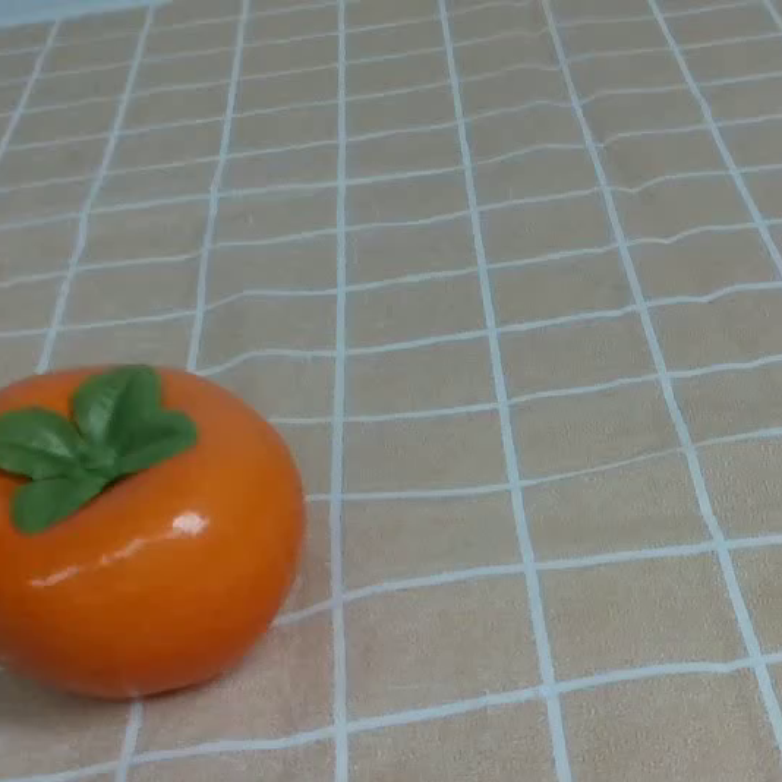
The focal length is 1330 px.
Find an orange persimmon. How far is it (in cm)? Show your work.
Pixel: (110, 488)
Opposite edges: (107, 368), (107, 697)
Size in the image = 697 − 368 = 329 px
Physical size ≈ 7.6 cm
Depth = focal length × physical size ÷ size in the image = 1330 × 7.6 ÷ 329 = 30.7 cm
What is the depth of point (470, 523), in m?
0.346
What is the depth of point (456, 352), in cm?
40.8
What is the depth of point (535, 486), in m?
0.354
